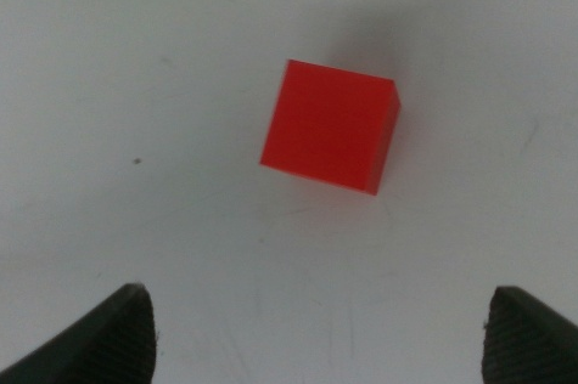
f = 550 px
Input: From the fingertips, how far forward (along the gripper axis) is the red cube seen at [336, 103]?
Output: Approximately 12.4 cm.
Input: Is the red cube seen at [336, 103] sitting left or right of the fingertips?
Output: Going by the photo, right.
